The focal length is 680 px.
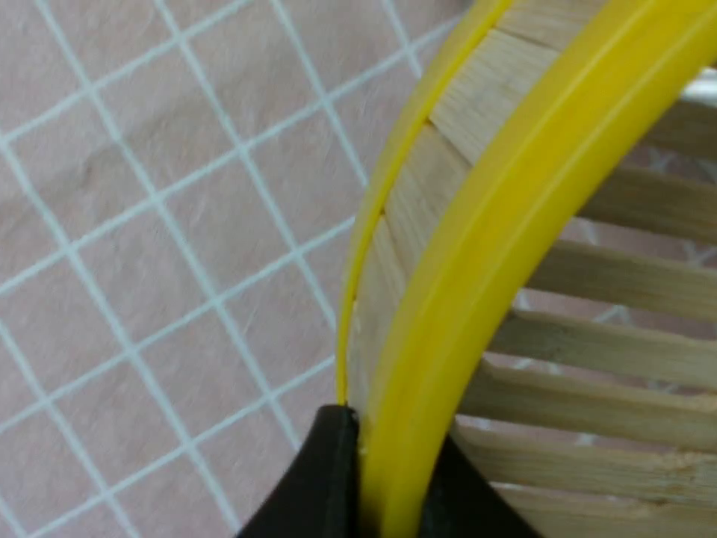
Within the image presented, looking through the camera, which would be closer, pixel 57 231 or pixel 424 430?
pixel 424 430

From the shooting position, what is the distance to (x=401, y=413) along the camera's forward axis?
0.078 metres

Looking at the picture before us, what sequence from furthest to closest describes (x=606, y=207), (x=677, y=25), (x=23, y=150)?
(x=23, y=150) → (x=606, y=207) → (x=677, y=25)

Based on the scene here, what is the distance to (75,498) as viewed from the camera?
29.3 cm

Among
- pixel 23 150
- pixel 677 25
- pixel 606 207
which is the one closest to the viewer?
pixel 677 25

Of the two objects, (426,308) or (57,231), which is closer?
(426,308)

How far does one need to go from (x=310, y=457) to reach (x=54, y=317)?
0.221m

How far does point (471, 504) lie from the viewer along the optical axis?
0.082 metres

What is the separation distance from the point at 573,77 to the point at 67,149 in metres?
0.252

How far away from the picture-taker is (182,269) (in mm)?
286

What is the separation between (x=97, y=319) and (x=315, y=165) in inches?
4.42

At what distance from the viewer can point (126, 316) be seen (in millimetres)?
285

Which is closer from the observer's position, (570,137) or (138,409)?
(570,137)

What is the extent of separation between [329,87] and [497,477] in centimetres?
19.3

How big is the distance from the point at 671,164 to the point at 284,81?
6.50 inches

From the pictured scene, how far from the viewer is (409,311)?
0.076 metres

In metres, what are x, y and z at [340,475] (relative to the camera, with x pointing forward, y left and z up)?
(0.090, 0.002, -0.027)

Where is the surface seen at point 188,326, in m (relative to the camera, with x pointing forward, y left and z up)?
(0.289, 0.073, -0.025)

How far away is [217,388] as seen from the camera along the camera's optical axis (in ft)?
0.966

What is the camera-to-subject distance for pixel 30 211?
27.4cm

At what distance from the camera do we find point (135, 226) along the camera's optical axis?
281 millimetres

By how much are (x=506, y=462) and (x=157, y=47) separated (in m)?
0.219

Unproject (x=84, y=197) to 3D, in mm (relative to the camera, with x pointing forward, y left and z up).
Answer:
(277, 112, 29)
